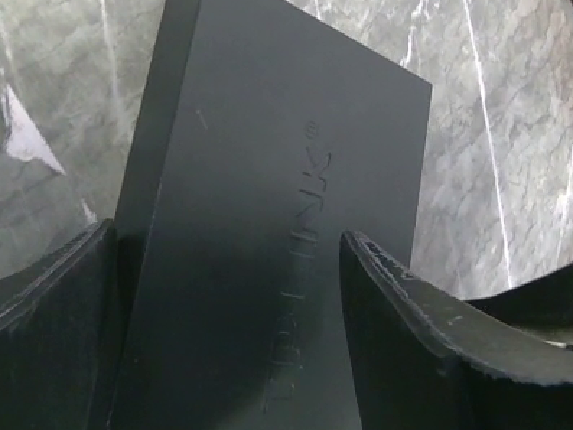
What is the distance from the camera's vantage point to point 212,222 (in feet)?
0.48

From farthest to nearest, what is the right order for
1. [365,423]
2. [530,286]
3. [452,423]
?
[530,286]
[365,423]
[452,423]

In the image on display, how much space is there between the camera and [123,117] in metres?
0.16

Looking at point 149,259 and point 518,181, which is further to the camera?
point 518,181

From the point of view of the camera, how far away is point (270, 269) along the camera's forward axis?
15.9cm

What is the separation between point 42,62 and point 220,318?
0.273 ft

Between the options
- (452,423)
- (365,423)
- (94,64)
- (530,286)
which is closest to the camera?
(452,423)

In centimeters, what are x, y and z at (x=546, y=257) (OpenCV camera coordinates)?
(13.6, 2.2, 30.7)

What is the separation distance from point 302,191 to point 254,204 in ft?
0.06

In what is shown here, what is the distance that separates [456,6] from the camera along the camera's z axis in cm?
26.3

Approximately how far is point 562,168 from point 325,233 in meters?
0.21

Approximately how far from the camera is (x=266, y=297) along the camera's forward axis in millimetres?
158

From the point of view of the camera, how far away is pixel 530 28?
305 millimetres

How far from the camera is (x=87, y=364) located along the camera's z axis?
0.401 ft

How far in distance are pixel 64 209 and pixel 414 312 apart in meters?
0.10

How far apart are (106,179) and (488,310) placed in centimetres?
13.0

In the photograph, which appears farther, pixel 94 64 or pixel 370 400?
pixel 94 64

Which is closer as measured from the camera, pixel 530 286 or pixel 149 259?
pixel 149 259

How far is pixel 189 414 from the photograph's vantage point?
14.3cm

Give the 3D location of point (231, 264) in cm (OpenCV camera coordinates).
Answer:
(-1.5, 1.3, 15.1)

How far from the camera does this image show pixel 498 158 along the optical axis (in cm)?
28.1

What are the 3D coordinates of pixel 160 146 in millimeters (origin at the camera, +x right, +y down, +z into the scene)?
(-32, -18, 143)

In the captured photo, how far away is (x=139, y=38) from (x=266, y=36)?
39mm
